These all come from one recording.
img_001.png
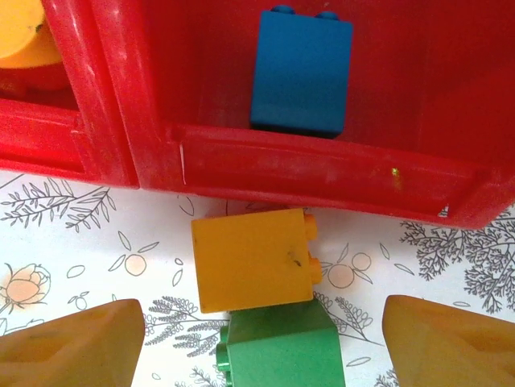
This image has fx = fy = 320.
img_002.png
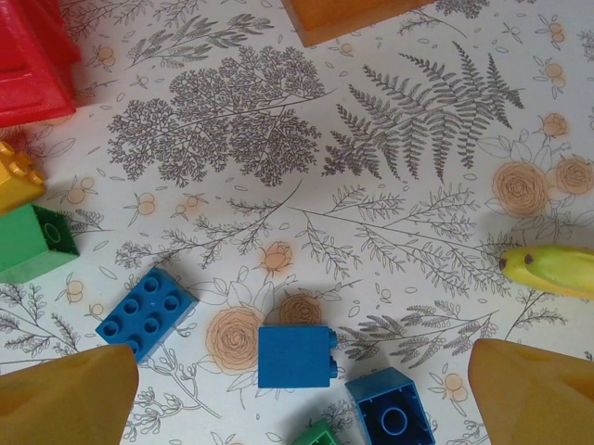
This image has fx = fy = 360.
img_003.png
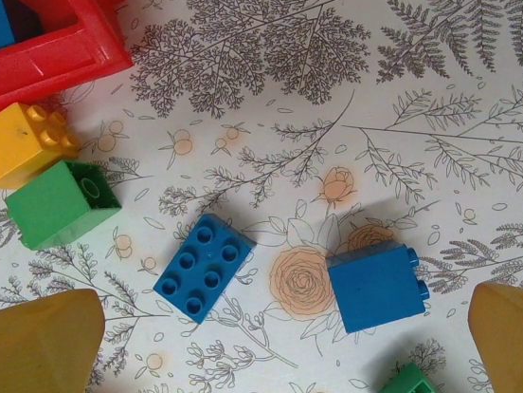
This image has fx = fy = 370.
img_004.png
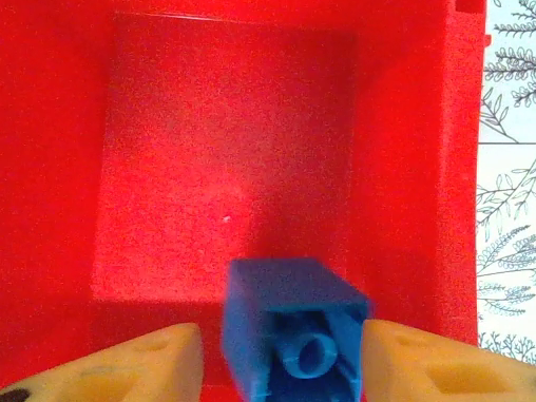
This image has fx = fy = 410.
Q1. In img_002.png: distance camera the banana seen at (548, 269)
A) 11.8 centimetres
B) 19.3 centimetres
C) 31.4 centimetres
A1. B)

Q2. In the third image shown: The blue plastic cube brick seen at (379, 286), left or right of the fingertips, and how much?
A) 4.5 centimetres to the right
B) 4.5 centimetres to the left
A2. A)

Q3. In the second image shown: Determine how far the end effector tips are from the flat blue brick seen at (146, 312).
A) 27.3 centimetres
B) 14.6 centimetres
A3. B)

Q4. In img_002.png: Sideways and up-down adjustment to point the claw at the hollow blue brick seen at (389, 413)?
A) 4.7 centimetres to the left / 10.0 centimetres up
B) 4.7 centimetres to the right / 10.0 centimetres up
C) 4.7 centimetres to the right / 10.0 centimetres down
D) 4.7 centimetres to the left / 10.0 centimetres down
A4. C)

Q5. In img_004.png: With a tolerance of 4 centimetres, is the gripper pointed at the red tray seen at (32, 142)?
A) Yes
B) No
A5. B)

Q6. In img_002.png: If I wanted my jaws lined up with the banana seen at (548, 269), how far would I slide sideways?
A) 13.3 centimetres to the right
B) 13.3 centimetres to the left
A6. A)

